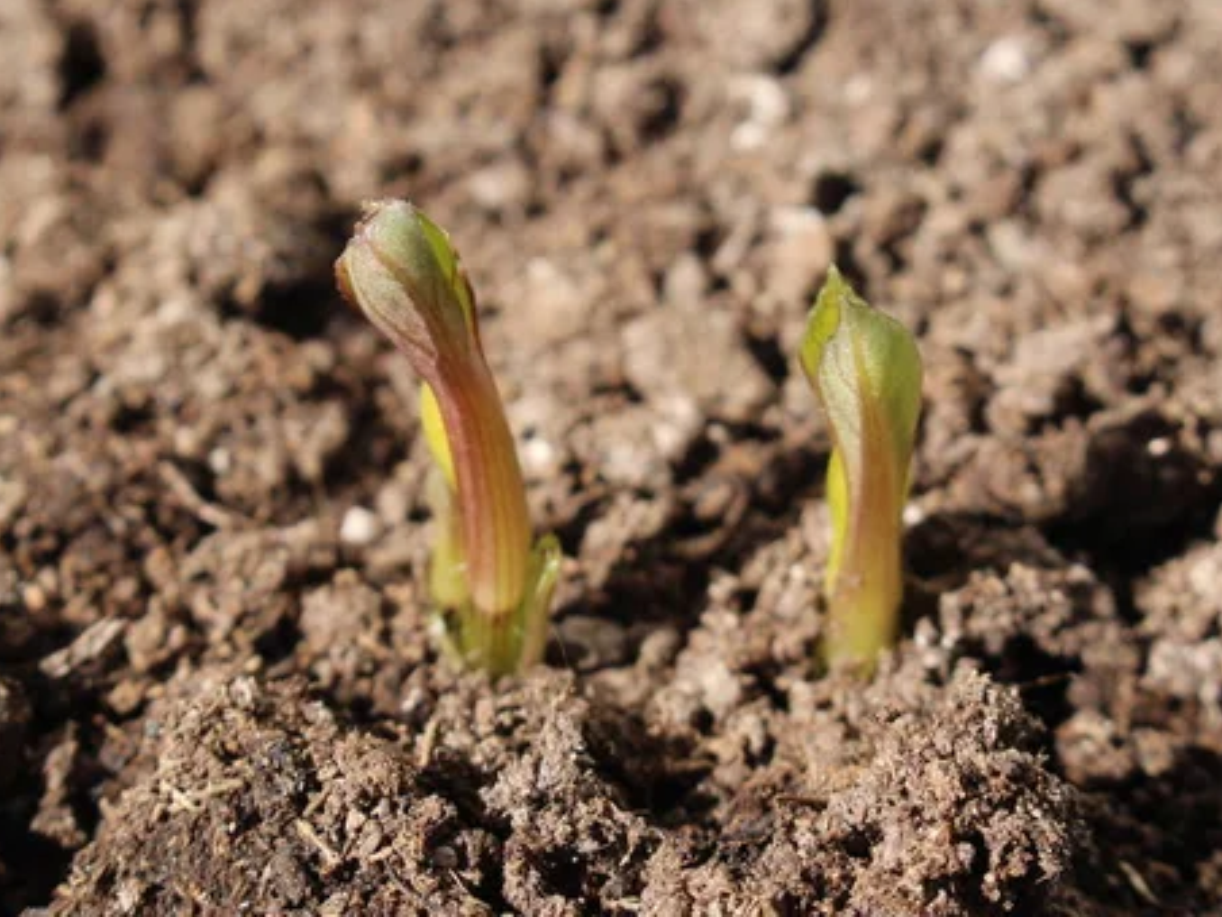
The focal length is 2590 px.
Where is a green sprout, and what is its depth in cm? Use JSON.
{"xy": [460, 439], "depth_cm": 21.3}
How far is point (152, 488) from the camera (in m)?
0.247
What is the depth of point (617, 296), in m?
0.267
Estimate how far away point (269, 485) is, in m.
0.250
